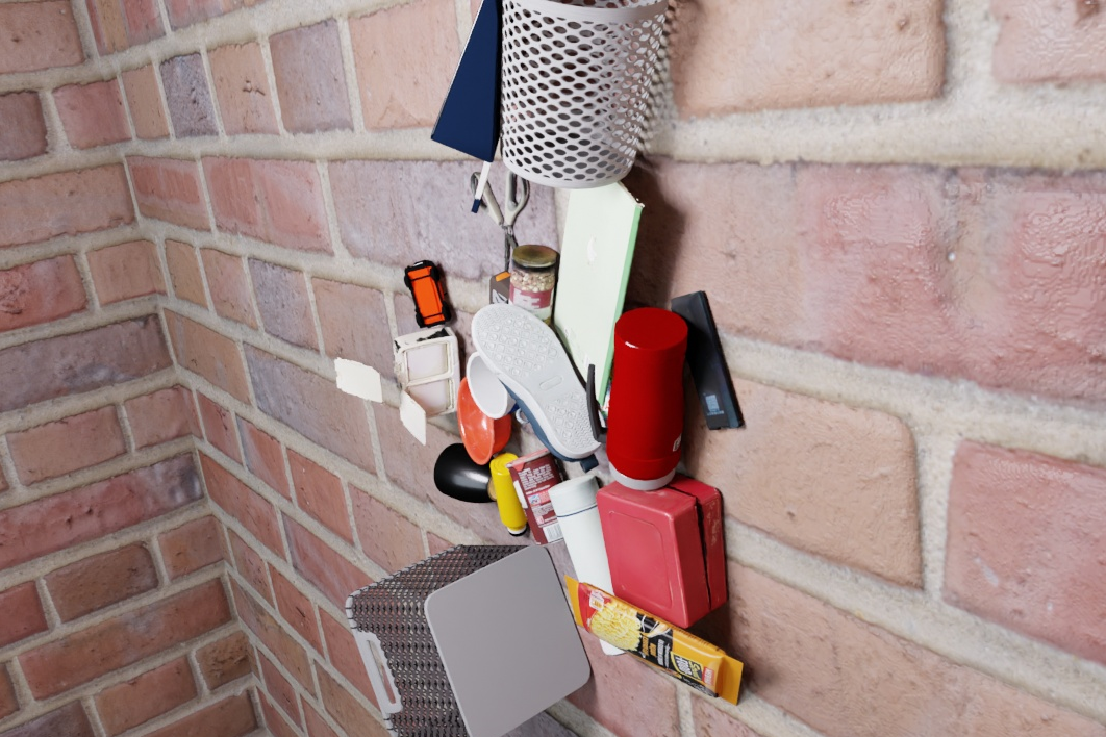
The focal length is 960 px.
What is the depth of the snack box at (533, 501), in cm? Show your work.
Edge pixels: (528, 454), (560, 540)
Real span across the view ≈ 12.6 cm
Span in the image = sqrt((560 - 528)^2 + (540 - 454)^2) = 92 px
Distance from the camera = focal length * real span / span in the image = 960 * 12.6 / 92 = 131.5 cm
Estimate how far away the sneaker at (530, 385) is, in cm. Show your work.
Edge pixels: (480, 309), (596, 464)
Real span across the view ≈ 24.0 cm
Span in the image = sqrt((596 - 480)^2 + (464 - 309)^2) = 194 px
Distance from the camera = focal length * real span / span in the image = 960 * 24.0 / 194 = 118.8 cm
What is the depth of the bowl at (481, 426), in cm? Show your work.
Edge pixels: (464, 378), (485, 465)
Real span across the view ≈ 13.0 cm
Span in the image = sqrt((485 - 464)^2 + (465 - 378)^2) = 89 px
Distance from the camera = focal length * real span / span in the image = 960 * 13.0 / 89 = 140.2 cm
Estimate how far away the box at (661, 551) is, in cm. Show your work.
Edge pixels: (678, 474), (678, 626)
Real span across the view ≈ 17.7 cm
Span in the image = 626 - 474 = 152 px
Distance from the camera = focal length * real span / span in the image = 960 * 17.7 / 152 = 111.8 cm
